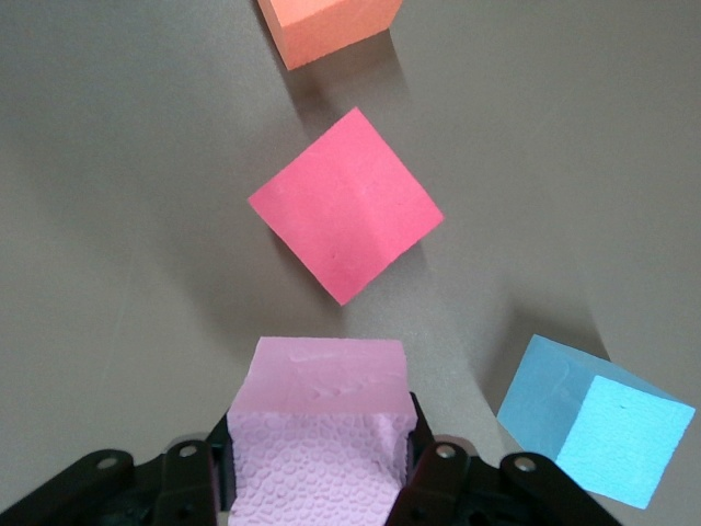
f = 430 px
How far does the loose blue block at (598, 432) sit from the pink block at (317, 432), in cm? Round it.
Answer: Roughly 15 cm in a straight line.
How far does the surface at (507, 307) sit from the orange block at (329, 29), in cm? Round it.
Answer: Roughly 18 cm in a straight line.
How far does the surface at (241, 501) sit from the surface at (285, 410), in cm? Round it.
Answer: Roughly 3 cm in a straight line.
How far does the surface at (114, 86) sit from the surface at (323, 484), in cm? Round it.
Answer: Roughly 21 cm in a straight line.
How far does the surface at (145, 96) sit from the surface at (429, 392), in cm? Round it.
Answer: Roughly 23 cm in a straight line.
